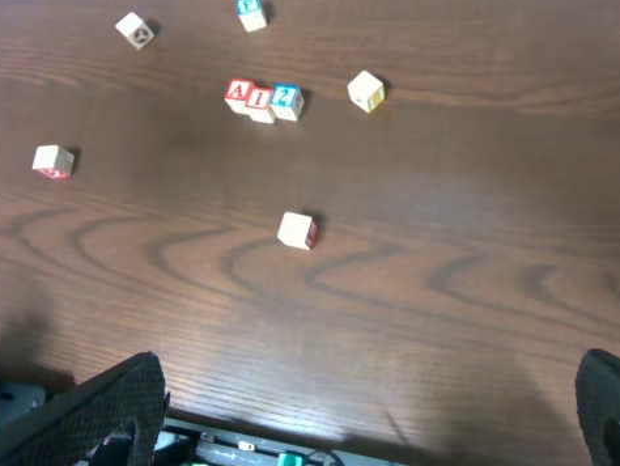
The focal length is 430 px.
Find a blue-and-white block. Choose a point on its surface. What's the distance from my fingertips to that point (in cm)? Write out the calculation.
Where the fingertips would meet: at (362, 384), depth ≈ 9.5 cm
Blue-and-white block: at (287, 98), depth ≈ 50.4 cm
Forward = object depth − fingertip depth = 50.4 − 9.5 = 40.9 cm
Right of the fingertips ≈ -9.1 cm
Down from the fingertips ≈ -18.9 cm
Straight-line distance = √(forward² + right² + down²) = √(40.9² + (-9.1)² + (-18.9)²) = 46.0 cm
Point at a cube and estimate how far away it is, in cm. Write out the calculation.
Pixel: (365, 88)
Edge pixels: (354, 78), (378, 102)
Size in the image = √((378 − 354)² + (102 − 78)²) = 34 px
True size ≈ 4.0 cm
Distance = focal length × true size ÷ size in the image = 430 × 4.0 ÷ 34 = 50.6 cm
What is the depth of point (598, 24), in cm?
51.6
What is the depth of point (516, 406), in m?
0.398
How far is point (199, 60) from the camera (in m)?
0.580
